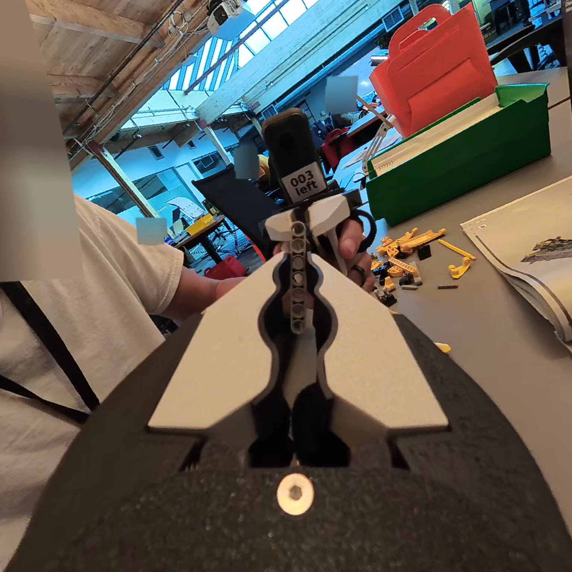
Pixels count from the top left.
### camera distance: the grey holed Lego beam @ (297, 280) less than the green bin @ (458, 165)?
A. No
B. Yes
B

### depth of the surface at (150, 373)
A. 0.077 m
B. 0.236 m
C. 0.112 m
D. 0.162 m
A

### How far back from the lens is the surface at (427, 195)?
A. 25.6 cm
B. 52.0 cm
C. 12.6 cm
B

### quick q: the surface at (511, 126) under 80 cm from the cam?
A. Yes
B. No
A

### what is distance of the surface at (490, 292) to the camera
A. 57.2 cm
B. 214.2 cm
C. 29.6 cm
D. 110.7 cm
C

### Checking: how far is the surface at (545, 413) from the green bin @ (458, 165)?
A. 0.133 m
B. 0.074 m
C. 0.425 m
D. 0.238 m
C

